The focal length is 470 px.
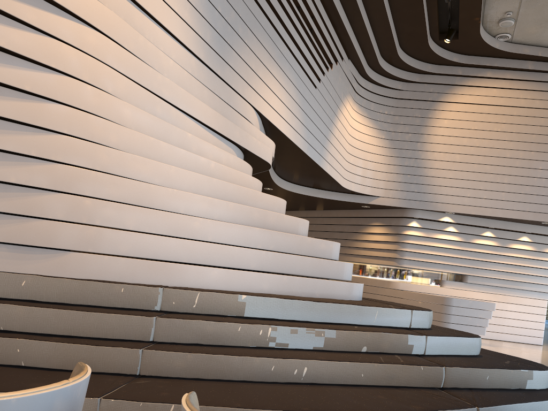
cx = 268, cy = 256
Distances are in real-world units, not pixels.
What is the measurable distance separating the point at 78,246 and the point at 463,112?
9.37 meters

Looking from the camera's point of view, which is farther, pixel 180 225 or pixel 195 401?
pixel 180 225

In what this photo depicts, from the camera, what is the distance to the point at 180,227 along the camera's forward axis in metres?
3.47

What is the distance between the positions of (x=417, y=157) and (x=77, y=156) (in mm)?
8533

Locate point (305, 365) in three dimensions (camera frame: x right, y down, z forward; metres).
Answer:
(0.25, 0.73, 3.16)

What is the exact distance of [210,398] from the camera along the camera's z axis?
8.60ft

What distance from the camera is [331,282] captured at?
4.14m

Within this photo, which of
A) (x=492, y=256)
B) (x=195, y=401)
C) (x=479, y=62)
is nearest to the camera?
(x=195, y=401)

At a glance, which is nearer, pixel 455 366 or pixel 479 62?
pixel 455 366

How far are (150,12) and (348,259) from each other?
9126 mm

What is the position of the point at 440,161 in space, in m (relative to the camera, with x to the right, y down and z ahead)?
(3.68, -2.03, 10.08)

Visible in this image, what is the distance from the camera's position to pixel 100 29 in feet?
10.1

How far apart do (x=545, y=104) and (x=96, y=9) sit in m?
9.75

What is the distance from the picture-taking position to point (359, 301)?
171 inches

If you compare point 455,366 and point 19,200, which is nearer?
point 19,200

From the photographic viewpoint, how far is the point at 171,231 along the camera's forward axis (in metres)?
3.43

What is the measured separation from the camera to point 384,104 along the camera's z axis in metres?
10.2

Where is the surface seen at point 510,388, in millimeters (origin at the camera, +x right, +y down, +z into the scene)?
(1955, 1069, 3815)

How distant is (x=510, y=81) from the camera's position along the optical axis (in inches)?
388

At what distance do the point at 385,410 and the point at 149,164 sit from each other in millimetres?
2297

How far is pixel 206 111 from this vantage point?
4.30 m

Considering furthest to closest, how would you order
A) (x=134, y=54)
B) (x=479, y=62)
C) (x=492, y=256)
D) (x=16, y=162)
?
1. (x=492, y=256)
2. (x=479, y=62)
3. (x=134, y=54)
4. (x=16, y=162)

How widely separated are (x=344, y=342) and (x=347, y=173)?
6658 millimetres
